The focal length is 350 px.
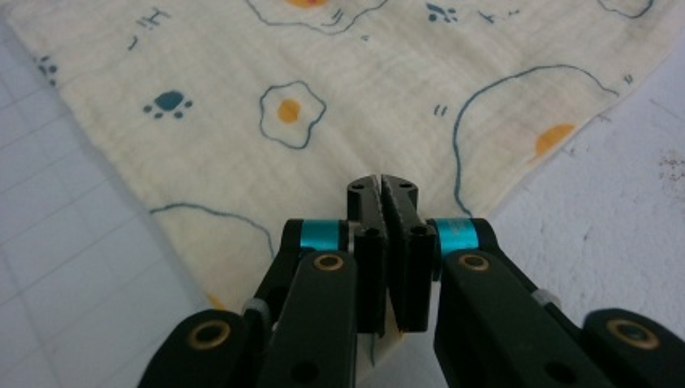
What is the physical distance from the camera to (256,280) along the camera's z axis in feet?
0.345

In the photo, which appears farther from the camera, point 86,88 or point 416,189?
point 86,88

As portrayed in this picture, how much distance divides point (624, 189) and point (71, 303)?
179mm

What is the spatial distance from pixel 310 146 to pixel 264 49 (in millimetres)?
55

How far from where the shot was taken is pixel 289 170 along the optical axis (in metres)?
0.122

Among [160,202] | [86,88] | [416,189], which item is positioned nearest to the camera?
[416,189]

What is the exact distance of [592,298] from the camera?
10.2cm

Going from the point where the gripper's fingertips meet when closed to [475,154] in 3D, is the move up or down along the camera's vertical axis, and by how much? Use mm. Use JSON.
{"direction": "up", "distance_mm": 20}

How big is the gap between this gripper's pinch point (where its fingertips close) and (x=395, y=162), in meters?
0.023

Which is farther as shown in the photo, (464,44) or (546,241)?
(464,44)

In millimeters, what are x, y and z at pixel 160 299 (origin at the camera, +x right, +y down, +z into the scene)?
(-53, 31, 103)

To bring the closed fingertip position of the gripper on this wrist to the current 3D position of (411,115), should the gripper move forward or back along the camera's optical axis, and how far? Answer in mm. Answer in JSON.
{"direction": "forward", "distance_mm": 21}

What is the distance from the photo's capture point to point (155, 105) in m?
0.136

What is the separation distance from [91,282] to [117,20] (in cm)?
12.3

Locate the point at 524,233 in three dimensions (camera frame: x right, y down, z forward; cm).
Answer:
(5.8, 1.3, 11.1)

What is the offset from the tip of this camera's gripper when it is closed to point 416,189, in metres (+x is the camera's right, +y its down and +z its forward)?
(0.011, -0.007, -0.020)

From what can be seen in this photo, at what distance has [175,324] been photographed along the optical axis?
0.100m

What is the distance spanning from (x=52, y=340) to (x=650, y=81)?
0.226 m

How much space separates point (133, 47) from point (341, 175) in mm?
111

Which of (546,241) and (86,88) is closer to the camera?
(546,241)

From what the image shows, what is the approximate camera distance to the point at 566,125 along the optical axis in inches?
5.12

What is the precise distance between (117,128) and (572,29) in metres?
0.194

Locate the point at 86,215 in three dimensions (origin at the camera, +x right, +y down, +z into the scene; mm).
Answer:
(-85, 7, 115)

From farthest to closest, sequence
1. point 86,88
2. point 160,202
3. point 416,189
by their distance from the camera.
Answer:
1. point 86,88
2. point 160,202
3. point 416,189

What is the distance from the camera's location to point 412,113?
133mm

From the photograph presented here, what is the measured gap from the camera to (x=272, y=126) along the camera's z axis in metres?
0.131

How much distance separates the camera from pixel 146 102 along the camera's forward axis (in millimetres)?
137
